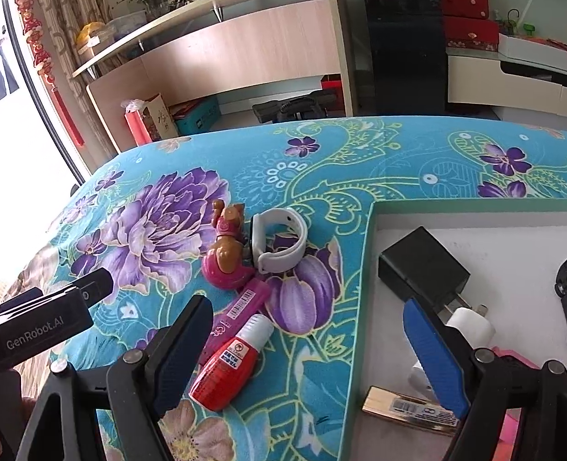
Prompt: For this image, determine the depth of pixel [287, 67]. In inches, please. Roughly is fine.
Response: 49 inches

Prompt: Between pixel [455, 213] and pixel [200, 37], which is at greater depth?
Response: pixel [200, 37]

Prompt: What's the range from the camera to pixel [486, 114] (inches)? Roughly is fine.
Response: 42 inches

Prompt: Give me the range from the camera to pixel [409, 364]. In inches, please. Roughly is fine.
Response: 6 inches

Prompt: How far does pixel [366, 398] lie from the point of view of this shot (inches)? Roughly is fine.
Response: 5 inches

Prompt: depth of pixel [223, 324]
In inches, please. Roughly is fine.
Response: 8 inches

